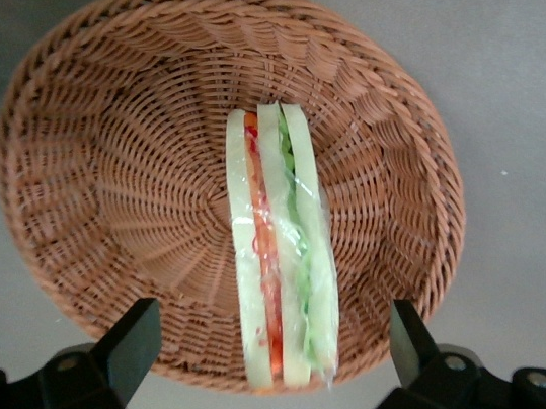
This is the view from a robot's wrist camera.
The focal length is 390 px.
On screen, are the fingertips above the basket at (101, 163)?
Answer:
No.
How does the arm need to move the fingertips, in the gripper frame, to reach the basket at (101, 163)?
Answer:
Estimate: 13.4 centimetres to the left, 4.3 centimetres up and 12.4 centimetres forward.
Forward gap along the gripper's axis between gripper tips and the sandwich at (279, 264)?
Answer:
Estimated 3.5 centimetres.
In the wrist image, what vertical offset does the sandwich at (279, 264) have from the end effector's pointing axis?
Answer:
I'd say 0.3 centimetres up.
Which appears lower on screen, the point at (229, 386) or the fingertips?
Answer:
The point at (229, 386) is lower in the frame.
